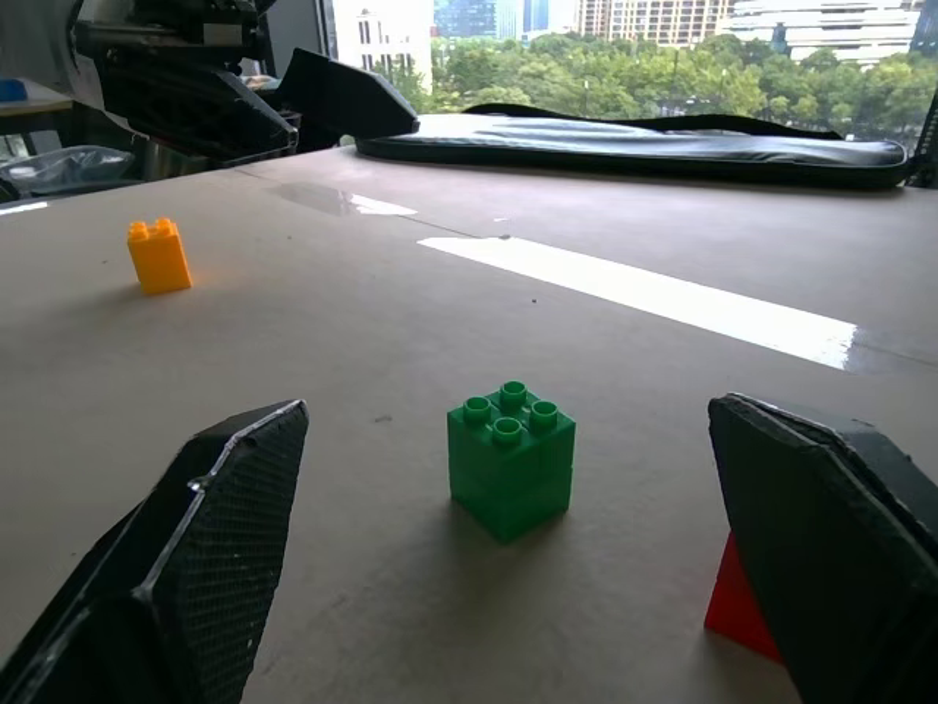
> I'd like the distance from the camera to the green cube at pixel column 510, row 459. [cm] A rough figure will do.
18 cm
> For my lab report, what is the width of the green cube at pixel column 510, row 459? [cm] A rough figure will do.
4 cm
